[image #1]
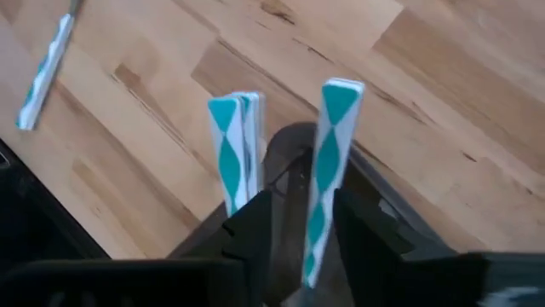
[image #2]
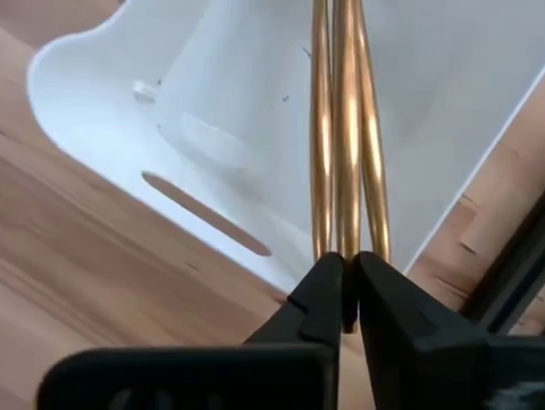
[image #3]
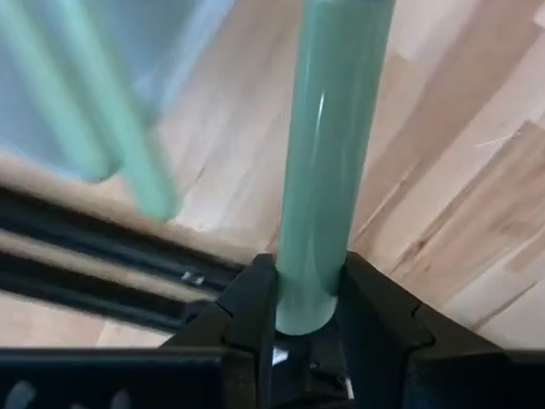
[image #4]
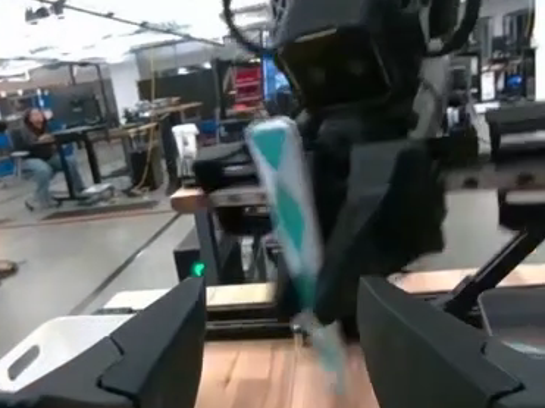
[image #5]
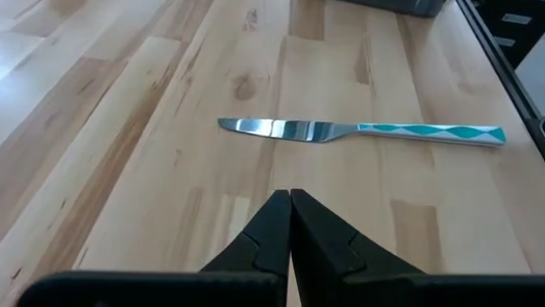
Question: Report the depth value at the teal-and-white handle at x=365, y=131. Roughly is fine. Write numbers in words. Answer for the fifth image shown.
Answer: Twenty-seven centimetres

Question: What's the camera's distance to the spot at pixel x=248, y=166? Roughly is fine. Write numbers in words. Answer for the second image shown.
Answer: Twenty centimetres

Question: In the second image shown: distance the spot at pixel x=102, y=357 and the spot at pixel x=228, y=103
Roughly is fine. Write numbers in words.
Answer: Eighteen centimetres

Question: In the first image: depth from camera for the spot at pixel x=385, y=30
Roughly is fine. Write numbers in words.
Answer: Nineteen centimetres

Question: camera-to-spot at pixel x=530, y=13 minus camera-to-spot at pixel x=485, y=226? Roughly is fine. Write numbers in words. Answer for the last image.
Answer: Thirty-six centimetres

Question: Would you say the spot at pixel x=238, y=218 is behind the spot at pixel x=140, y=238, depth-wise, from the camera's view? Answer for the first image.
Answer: No

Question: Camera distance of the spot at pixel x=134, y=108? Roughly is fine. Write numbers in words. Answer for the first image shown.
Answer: Twenty-four centimetres

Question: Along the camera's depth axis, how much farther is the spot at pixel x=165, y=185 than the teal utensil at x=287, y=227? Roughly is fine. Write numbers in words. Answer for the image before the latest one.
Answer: Five hundred eighty-seven centimetres

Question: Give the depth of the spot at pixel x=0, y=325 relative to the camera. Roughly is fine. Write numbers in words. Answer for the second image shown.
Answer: Twenty-two centimetres

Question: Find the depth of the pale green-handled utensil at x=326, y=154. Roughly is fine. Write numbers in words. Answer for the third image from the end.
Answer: Seven centimetres

